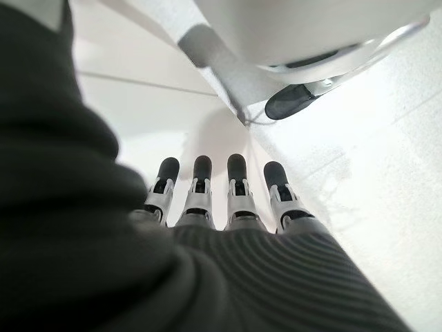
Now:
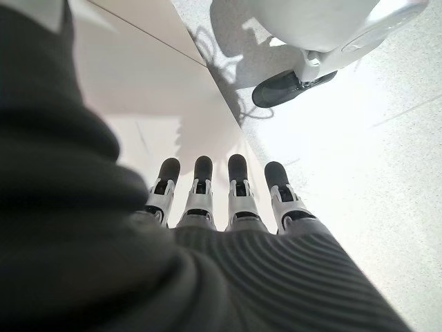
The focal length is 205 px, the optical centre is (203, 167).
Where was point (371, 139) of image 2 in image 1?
[394, 131]
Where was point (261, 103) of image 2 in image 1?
[274, 115]
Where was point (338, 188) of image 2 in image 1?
[370, 185]
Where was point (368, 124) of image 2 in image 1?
[388, 117]
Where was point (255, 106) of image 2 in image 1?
[269, 118]
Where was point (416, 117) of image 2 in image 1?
[436, 102]
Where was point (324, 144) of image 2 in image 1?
[347, 144]
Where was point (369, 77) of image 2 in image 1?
[379, 72]
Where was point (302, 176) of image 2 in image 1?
[331, 178]
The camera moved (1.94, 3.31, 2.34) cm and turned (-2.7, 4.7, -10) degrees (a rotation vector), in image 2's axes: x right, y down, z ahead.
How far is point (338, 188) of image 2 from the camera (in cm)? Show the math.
In image 1: (370, 185)
Lens distortion: small
With the camera's turn undone = (370, 185) rotated by (2.7, -4.7, 10) degrees = (339, 200)
Disparity in y = 200 − 188 = 12 px
Pixels from centre = 200 − 167 = 33 px
Depth = (focal length × move down − pixels from centre × move ahead) / disparity = (205 × 3.31 − 33 × 2.34) / 12 = (678.55 − 77.22) / 12 = 601.33 / 12 = 50.1 cm
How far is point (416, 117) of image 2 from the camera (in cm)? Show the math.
In image 1: (436, 102)
Lens distortion: too large to triangulate
Estimated depth ≈ 41.7 cm
